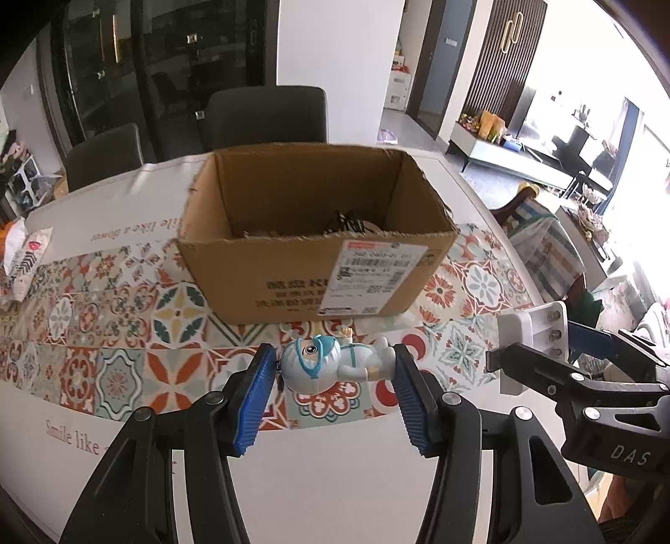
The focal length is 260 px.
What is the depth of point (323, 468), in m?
0.214
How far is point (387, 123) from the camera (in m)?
2.559
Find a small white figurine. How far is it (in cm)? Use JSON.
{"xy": [313, 365], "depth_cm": 10.1}
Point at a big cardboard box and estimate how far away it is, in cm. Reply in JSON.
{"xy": [282, 189], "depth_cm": 30.0}
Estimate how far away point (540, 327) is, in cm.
12.4
